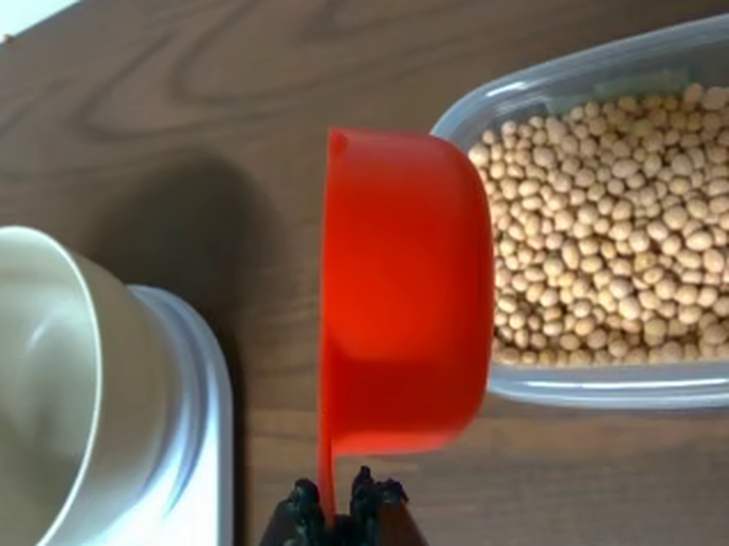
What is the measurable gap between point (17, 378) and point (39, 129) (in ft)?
0.686

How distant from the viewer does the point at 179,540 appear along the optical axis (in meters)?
0.361

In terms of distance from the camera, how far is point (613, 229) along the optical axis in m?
0.261

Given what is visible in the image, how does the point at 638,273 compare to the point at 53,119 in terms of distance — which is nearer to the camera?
the point at 638,273

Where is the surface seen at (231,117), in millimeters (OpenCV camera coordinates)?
(-79, -92, 439)

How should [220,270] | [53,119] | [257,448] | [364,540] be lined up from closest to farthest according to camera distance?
[364,540] → [257,448] → [220,270] → [53,119]

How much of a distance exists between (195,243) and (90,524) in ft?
0.561

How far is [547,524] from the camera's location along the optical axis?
0.301 metres

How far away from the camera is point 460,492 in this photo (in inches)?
12.66

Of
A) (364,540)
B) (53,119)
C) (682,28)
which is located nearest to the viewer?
(364,540)

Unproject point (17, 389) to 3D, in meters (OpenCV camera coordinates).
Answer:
(-0.199, 0.067, 0.412)

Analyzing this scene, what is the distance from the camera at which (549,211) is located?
27.0 cm

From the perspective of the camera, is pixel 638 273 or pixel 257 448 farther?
pixel 257 448

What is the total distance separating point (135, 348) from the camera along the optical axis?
32.9 cm

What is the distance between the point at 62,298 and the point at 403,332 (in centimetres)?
34.5

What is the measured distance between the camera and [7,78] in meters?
0.571

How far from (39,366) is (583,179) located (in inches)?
12.26

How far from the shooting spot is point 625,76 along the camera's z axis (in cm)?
26.1

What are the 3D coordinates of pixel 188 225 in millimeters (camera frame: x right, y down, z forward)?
(-105, -28, 436)

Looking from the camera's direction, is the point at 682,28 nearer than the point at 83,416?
Yes

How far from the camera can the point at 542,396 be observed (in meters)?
0.247

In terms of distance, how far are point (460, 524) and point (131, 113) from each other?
0.335 metres

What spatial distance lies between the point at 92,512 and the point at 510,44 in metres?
0.288
